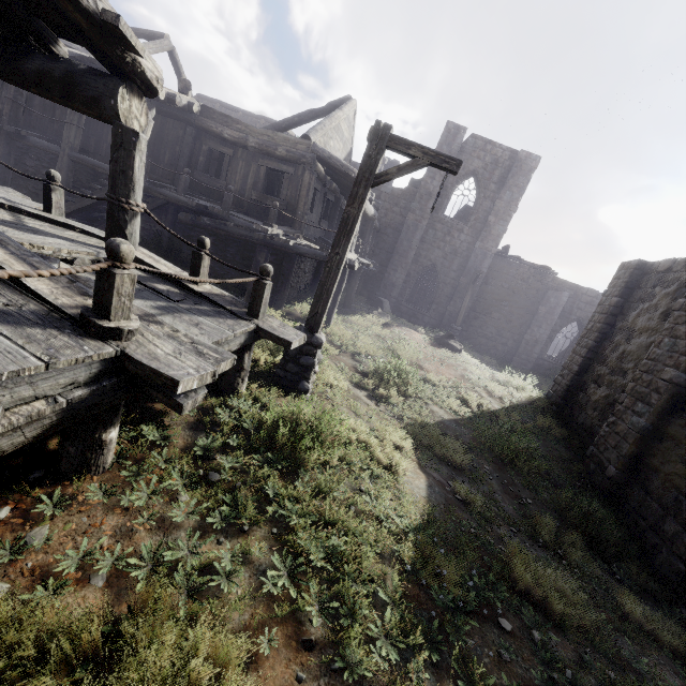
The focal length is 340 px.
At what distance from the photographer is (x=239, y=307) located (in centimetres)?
515

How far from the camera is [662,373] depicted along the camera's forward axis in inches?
313

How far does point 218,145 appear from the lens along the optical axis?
40.8ft

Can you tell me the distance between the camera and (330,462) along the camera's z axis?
4.62 meters

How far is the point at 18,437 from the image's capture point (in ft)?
7.25

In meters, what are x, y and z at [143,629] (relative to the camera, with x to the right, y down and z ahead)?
(-1.27, 1.82, 2.18)

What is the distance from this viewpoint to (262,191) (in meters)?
12.5

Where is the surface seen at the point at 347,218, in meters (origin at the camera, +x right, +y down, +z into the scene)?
(0.08, -2.09, 5.74)

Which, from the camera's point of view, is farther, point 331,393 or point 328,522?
point 331,393

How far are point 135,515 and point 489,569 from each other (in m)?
3.95

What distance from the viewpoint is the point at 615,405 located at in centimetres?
922

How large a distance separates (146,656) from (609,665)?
162 inches

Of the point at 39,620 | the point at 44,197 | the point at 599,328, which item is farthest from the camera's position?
the point at 599,328

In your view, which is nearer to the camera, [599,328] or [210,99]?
[599,328]

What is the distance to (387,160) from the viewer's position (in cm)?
2966

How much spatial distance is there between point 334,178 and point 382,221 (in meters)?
9.07

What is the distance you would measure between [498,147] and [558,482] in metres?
20.1

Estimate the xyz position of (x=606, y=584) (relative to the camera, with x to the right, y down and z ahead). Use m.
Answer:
(4.17, 3.83, 5.43)

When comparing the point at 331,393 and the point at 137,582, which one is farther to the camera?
the point at 331,393

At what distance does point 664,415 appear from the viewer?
7801 millimetres

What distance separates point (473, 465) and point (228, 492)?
17.9ft

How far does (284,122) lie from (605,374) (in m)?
15.4

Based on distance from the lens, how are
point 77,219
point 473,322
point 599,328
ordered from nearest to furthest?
point 599,328 < point 77,219 < point 473,322
